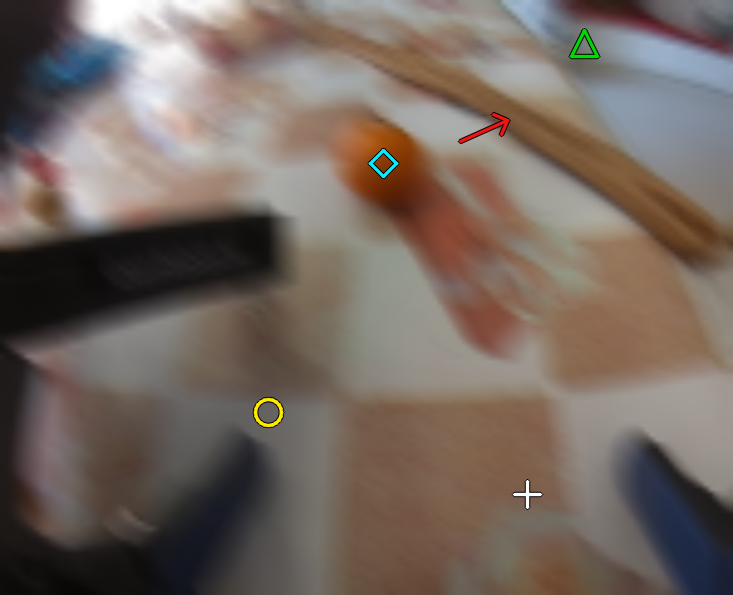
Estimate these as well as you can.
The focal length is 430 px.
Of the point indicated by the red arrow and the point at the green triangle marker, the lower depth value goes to the point indicated by the red arrow.
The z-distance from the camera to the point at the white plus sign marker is 3.9 in.
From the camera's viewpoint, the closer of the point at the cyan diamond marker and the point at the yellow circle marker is the point at the yellow circle marker.
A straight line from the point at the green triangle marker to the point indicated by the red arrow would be 69.6 in long.
